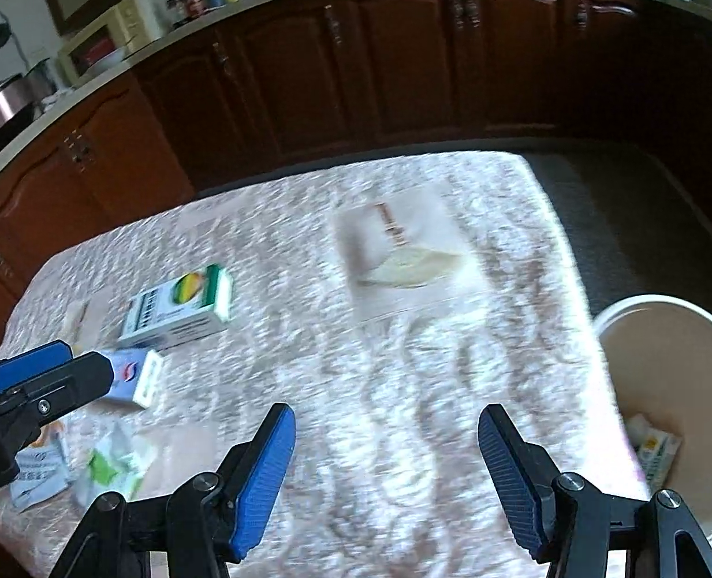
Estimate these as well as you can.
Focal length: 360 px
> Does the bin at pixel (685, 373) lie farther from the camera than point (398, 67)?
no
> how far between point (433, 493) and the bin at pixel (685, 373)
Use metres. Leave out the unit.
0.388
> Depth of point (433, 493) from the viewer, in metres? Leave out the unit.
0.150
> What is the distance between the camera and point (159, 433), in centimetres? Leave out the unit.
21.8
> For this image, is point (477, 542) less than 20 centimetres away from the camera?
yes
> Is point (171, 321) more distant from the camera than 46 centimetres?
no
